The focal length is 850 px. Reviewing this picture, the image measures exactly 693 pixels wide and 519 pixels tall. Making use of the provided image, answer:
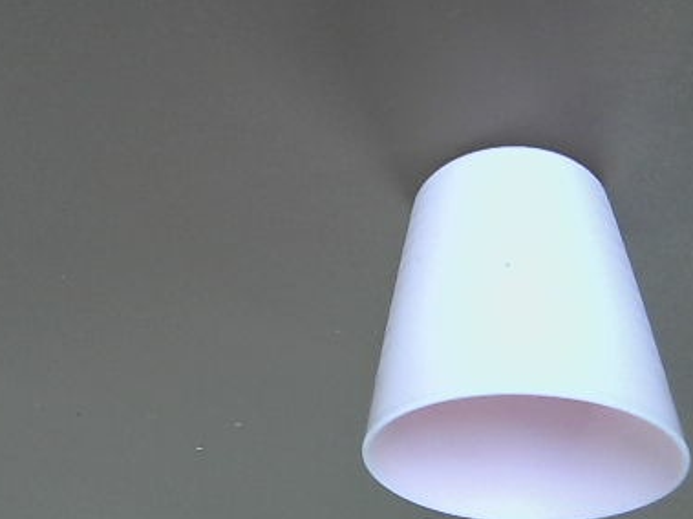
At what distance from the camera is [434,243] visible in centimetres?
22.1

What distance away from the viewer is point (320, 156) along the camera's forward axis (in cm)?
24.6

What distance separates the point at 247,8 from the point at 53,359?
21.5cm

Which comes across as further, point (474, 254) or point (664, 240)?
point (664, 240)

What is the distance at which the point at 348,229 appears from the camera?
0.273 meters

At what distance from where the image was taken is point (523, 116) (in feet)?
0.744

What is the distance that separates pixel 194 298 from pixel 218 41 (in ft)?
0.416

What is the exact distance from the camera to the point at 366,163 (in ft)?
0.810

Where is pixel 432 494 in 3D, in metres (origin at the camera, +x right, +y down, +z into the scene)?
(0.023, 0.062, 0.232)

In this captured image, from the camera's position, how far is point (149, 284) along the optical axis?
309 millimetres

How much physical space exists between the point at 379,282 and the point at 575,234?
0.100 metres

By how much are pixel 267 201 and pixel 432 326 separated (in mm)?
86

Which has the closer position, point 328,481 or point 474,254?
point 474,254

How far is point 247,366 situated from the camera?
355mm

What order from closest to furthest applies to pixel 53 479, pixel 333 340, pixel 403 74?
1. pixel 403 74
2. pixel 333 340
3. pixel 53 479

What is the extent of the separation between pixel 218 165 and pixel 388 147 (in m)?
0.052

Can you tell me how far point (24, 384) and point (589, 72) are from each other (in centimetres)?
29.0

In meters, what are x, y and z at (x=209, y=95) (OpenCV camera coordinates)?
(-0.037, -0.044, 0.228)

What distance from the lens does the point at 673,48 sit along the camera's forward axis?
20.4 cm

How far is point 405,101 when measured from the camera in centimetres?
22.5

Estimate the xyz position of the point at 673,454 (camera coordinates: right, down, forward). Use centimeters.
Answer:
(7.4, 4.4, 19.7)

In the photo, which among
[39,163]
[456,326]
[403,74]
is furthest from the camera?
[39,163]

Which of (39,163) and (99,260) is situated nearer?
(39,163)
